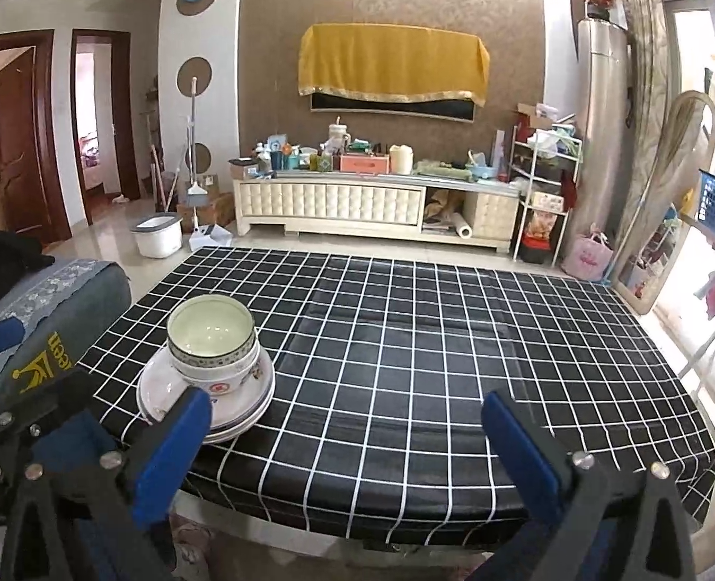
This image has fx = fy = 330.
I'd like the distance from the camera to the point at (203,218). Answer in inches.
77.1 in.
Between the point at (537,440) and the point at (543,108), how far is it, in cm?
228.3 cm.
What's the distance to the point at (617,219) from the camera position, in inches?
63.0 in.
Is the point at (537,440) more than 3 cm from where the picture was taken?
Yes.
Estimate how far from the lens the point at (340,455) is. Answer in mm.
333 mm.
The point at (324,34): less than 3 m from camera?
Yes.
